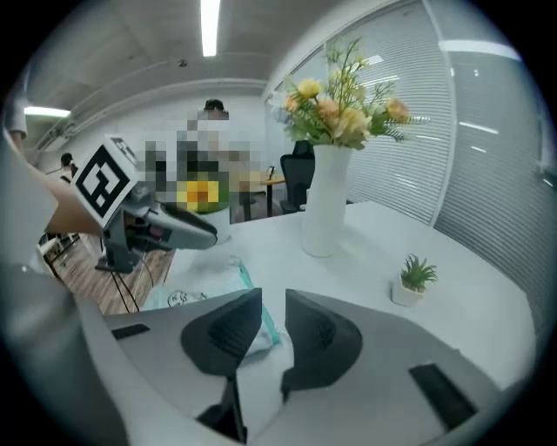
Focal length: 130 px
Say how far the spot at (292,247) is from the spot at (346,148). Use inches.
9.9
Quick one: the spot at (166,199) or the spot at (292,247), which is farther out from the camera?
spot at (292,247)
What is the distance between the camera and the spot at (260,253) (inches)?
12.6
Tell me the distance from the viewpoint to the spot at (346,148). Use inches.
7.5
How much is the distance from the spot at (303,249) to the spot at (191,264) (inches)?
11.0
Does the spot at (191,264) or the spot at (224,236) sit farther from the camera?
spot at (224,236)
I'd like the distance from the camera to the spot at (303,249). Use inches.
13.0
